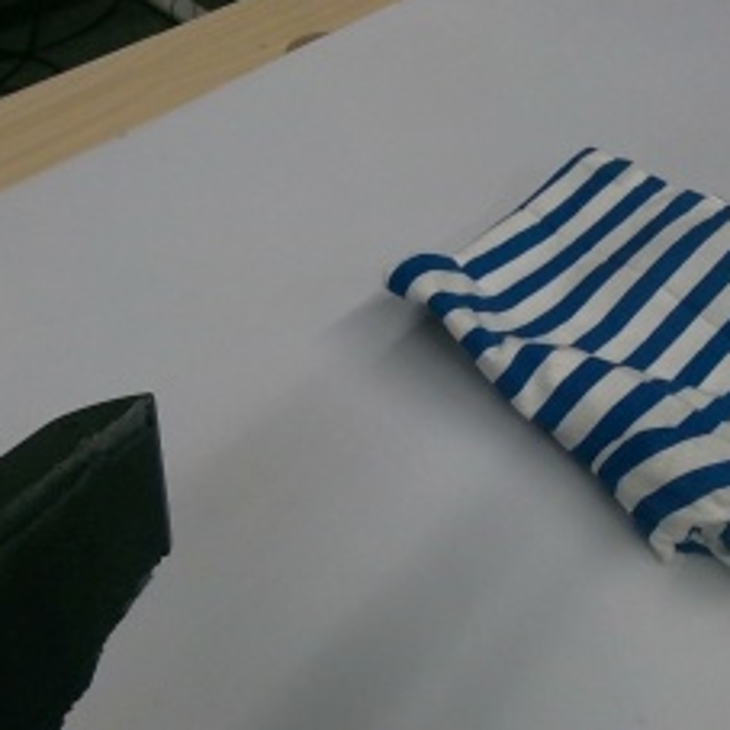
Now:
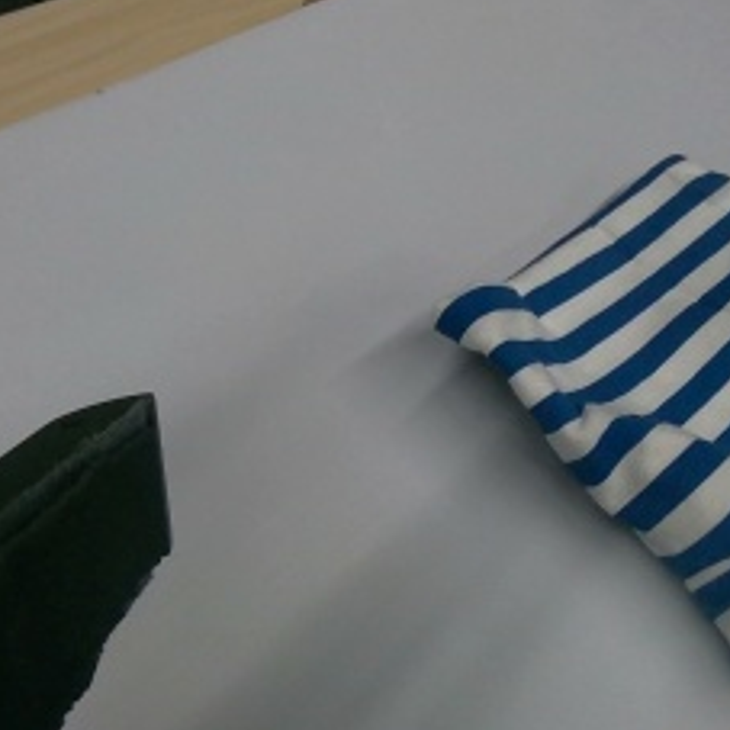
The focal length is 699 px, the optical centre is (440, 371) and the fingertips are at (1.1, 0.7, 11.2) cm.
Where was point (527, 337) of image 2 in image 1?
[459, 292]
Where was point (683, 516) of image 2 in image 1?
[580, 411]
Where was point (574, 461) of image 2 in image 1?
[497, 379]
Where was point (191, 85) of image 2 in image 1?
[194, 124]
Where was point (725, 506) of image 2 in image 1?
[610, 401]
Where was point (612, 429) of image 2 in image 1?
[523, 351]
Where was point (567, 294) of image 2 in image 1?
[500, 262]
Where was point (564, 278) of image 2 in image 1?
[498, 249]
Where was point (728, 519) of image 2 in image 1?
[613, 410]
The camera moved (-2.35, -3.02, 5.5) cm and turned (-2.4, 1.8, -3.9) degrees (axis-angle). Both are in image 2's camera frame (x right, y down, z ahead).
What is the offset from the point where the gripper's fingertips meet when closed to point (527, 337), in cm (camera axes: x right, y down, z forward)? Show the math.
Match in image 1: (459, 292)
Lens distortion: small
With the camera's turn undone = (459, 292) rotated by (2.4, -1.8, 3.9) degrees = (443, 263)
Parallax in x = 443 - 527 = -84 px
Pixels from centre = 443 - 440 = 3 px
Depth = (focal length * move right - pixels from centre * move ahead) / parallax = (699 * (-2.35) - 3 * 5.5) / (-84) = (-1642.65 - 16.5) / (-84) = -1659.15 / (-84) = 19.8 cm
Right of the camera = (x - centre x) * depth / focal length = (527 - 440) * 19.8 / 699 = 2.5 cm
Down from the camera = (y - centre y) * depth / focal length = (337 - 371) * 19.8 / 699 = -1.0 cm
Offset = (right, down, depth) - fingertips = (2.5, -1.0, 19.8) - (1.1, 0.7, 11.2) = (1.4, -1.7, 8.6) cm
Would closing now pinch that exact spot? no
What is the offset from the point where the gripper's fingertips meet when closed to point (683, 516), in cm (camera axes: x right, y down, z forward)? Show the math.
Match in image 1: (580, 411)
Lens distortion: small
With the camera's turn undone = (580, 411) rotated by (2.4, -1.8, 3.9) degrees = (555, 390)
Parallax in x = 555 - 683 = -128 px
Pixels from centre = 555 - 440 = 115 px
Depth = (focal length * move right - pixels from centre * move ahead) / parallax = (699 * (-2.35) - 115 * 5.5) / (-128) = (-1642.65 - 632.5) / (-128) = -2275.15 / (-128) = 17.8 cm
Right of the camera = (x - centre x) * depth / focal length = (683 - 440) * 17.8 / 699 = 6.2 cm
Down from the camera = (y - centre y) * depth / focal length = (516 - 371) * 17.8 / 699 = 3.7 cm
Offset = (right, down, depth) - fingertips = (6.2, 3.7, 17.8) - (1.1, 0.7, 11.2) = (5.1, 3.0, 6.6) cm
Would closing now pinch that exact spot? no
